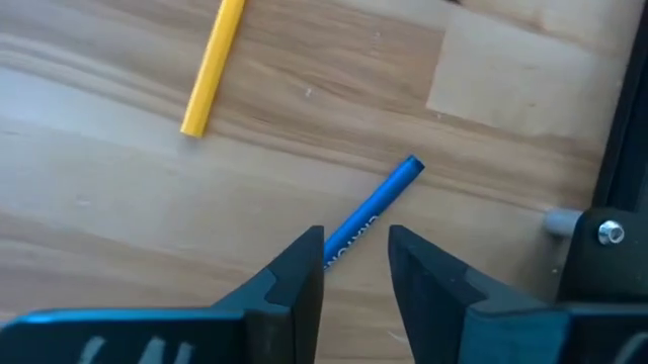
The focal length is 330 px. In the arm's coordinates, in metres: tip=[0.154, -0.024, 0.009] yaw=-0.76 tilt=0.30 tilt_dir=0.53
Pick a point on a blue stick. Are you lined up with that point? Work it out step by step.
Blue stick: pixel (349, 232)
Spot straight below the gripper: (353, 226)
Error right in the image ~ -0.001 m
Error up in the image ~ -0.003 m
Image right, in the arm's axes = (cos(yaw), sin(yaw)) = (cos(-0.76), sin(-0.76)) = (0.725, -0.689)
Image up, in the arm's axes = (-sin(yaw), cos(yaw)) = (0.689, 0.725)
Move = error right * image right + error up * image up = -0.001 * (0.725, -0.689) + (-0.003) * (0.689, 0.725) = (-0.003, -0.001) m
Target = tip + move = (0.154, -0.024) + (-0.003, -0.001) = (0.151, -0.025) m
Length of the move = sqrt((-0.003)**2 + (-0.001)**2) = 0.003 m
Lined up (within 0.02 m)? 0.003 < 0.02, so yes
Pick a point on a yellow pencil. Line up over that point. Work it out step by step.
Yellow pencil: pixel (221, 36)
Spot straight below the gripper: (353, 226)
Error right in the image ~ -0.049 m
Error up in the image ~ 0.071 m
Image right, in the arm's axes = (cos(yaw), sin(yaw)) = (cos(-0.76), sin(-0.76)) = (0.725, -0.689)
Image up, in the arm's axes = (-sin(yaw), cos(yaw)) = (0.689, 0.725)
Move = error right * image right + error up * image up = -0.049 * (0.725, -0.689) + 0.071 * (0.689, 0.725) = (0.013, 0.085) m
Target = tip + move = (0.154, -0.024) + (0.013, 0.085) = (0.167, 0.061) m
Length of the move = sqrt(0.013**2 + 0.085**2) = 0.086 m
Lined up before the move (within 0.02 m)? 0.086 >= 0.02, so no
